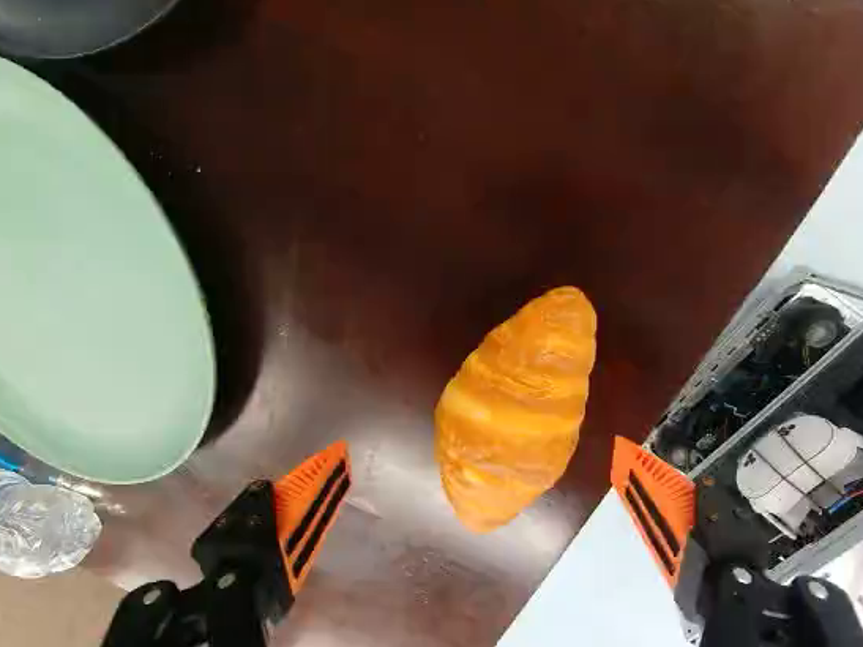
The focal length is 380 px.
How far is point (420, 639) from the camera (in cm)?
30.1
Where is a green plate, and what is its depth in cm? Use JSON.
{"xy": [79, 270], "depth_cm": 20.9}
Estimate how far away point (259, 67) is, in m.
0.160
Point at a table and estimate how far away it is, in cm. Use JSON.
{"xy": [355, 144], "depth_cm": 16.7}
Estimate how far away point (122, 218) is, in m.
0.189
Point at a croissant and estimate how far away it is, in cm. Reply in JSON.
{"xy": [518, 409], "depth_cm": 15.9}
